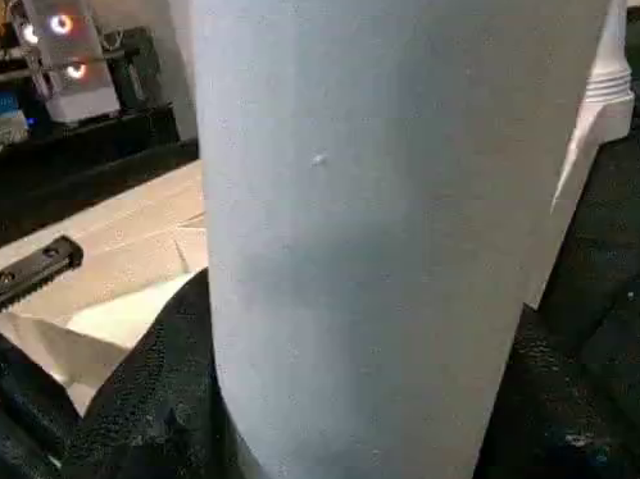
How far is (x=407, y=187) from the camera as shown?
5.0 centimetres

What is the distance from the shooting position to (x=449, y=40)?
0.145ft

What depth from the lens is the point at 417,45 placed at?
0.044 meters

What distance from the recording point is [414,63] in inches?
1.77

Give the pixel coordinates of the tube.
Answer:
(387, 254)

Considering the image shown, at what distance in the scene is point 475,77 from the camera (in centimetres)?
4.6
